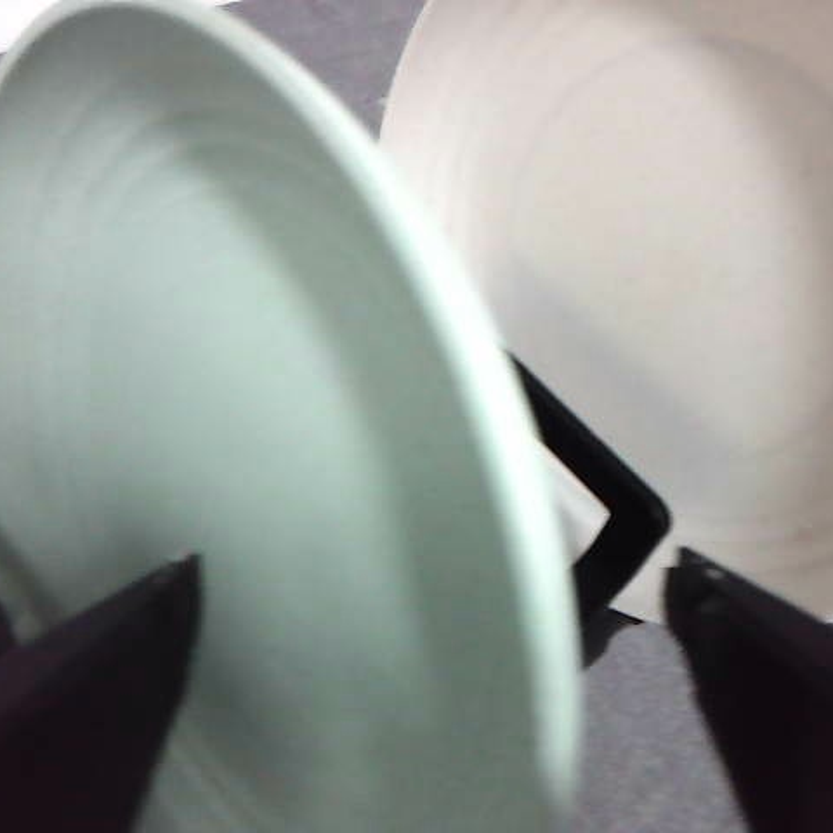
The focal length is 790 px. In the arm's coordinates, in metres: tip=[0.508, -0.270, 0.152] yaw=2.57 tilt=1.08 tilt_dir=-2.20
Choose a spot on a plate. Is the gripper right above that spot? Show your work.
Plate: at (707, 203)
Going straight down, the gripper lands at: (434, 583)
Gap right in the picture ≈ 0.081 m
Gap up in the picture ≈ 0.131 m
Picture right, in the arm's axes = (cos(yaw), sin(yaw)) = (cos(2.57), sin(2.57)) = (-0.841, 0.541)
Picture up, in the arm's axes = (-sin(yaw), cos(yaw)) = (-0.541, -0.841)
Move = gap right * picture right + gap up * picture up = 0.081 * (-0.841, 0.541) + 0.131 * (-0.541, -0.841) = (-0.139, -0.066) m
New position = tip + move = (0.508, -0.270) + (-0.139, -0.066) = (0.369, -0.336) m
Length of the move = sqrt((-0.139)^2 + (-0.066)^2) = 0.154 m
Lined up (within 0.02 m)? 0.154 >= 0.02, so no
